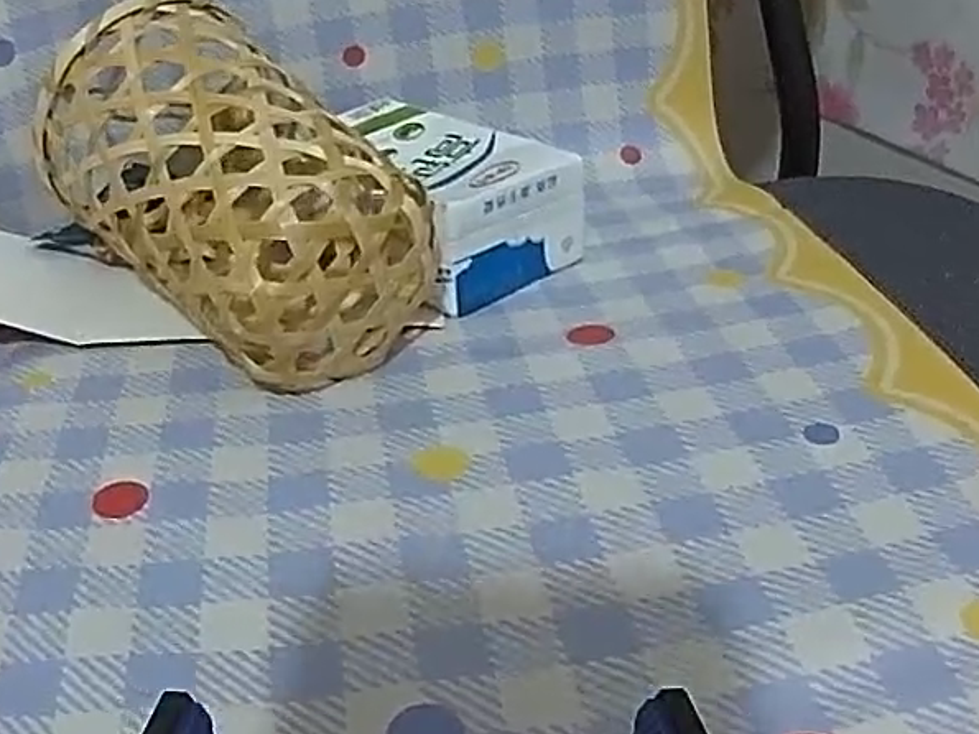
breadth of the woven bamboo basket seen at (191, 158) ... 0.071m
depth to the small carton seen at (510, 224) ... 0.324m
the woven bamboo basket seen at (191, 158) distance to camera ... 0.277m
